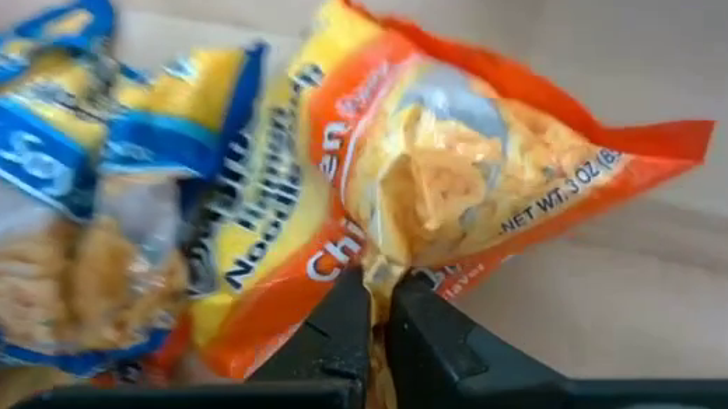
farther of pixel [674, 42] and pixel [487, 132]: pixel [674, 42]
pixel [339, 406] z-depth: 0.034 m
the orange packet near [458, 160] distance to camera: 0.101 m
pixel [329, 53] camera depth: 0.130 m
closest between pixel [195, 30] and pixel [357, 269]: pixel [357, 269]
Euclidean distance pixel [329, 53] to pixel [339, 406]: 0.113 m
